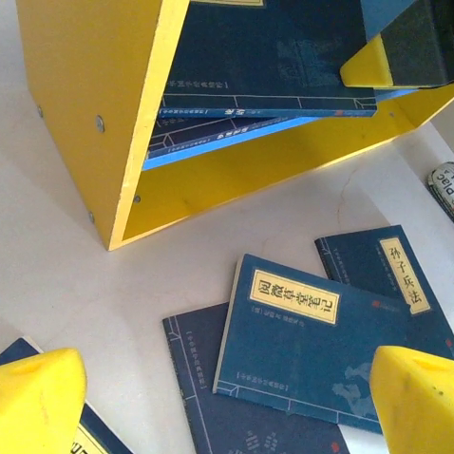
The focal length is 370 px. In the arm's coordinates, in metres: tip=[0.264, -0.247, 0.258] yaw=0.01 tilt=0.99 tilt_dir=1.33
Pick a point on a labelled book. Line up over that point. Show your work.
Labelled book: pixel (316, 333)
Where the gripper would land: (120, 410)
Offset right in the picture ~ 0.174 m
Offset up in the picture ~ 0.066 m
Picture right, in the arm's axes = (cos(yaw), sin(yaw)) = (cos(0.01), sin(0.01)) = (1.000, 0.010)
Picture up, in the arm's axes = (-sin(yaw), cos(yaw)) = (-0.010, 1.000)
Move = offset right * picture right + offset up * picture up = 0.174 * (1.000, 0.010) + 0.066 * (-0.010, 1.000) = (0.173, 0.068) m
New position = tip + move = (0.264, -0.247) + (0.173, 0.068) = (0.437, -0.179) m
Length of the move = sqrt(0.173**2 + 0.068**2) = 0.186 m
Already lined up (within 0.02 m)? 0.186 >= 0.02, so no
